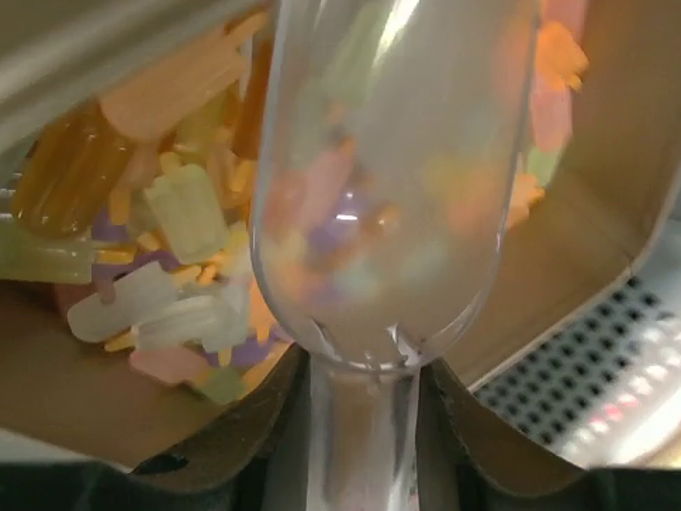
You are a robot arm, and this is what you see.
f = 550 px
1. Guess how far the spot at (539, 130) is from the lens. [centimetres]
21.7 centimetres
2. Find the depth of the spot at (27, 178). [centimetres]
13.4 centimetres
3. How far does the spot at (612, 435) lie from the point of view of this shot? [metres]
0.259 metres
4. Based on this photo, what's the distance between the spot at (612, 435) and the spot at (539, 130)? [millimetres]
156 millimetres
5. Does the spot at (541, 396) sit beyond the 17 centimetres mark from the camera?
Yes
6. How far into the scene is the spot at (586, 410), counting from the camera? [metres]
0.277 metres
